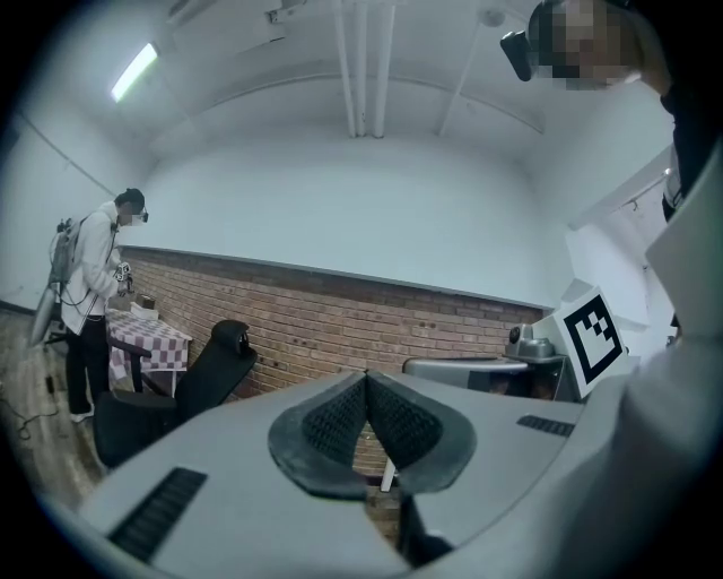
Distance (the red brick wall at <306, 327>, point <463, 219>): 1.32 m.
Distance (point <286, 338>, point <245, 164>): 1.67 m.
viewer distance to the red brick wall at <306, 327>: 1.05 m.
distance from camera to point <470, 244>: 1.04 m.
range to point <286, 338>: 1.04 m.
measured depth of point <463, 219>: 1.09 m.
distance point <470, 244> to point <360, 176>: 0.94 m.
